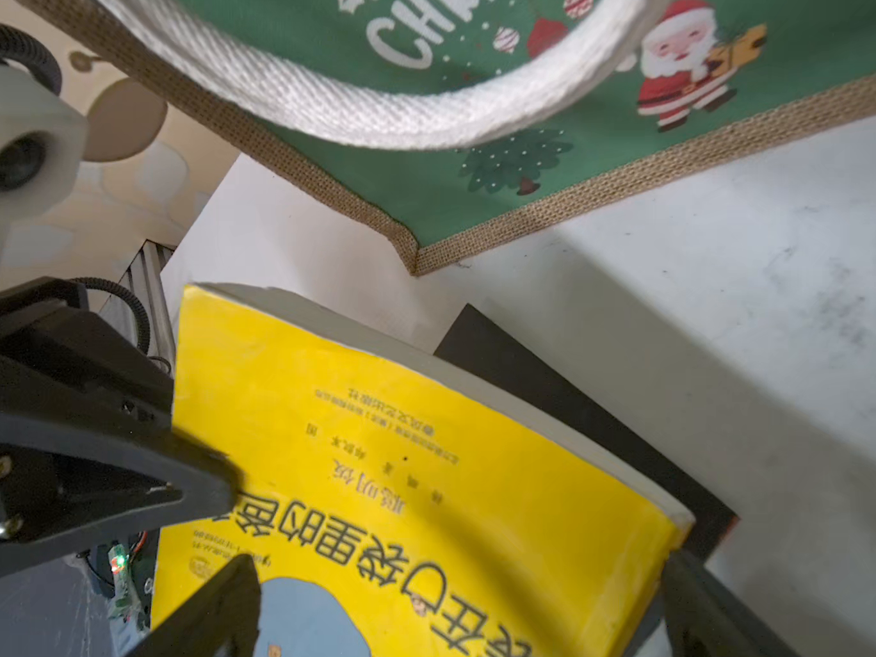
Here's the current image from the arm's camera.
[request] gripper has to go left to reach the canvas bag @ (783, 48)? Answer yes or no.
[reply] No
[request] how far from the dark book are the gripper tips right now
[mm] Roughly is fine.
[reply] ~136 millimetres
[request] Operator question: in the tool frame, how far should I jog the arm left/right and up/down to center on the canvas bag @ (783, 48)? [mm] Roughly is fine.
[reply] 122 millimetres right, 106 millimetres up
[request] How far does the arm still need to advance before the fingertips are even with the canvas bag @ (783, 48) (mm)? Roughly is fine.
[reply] ~125 millimetres
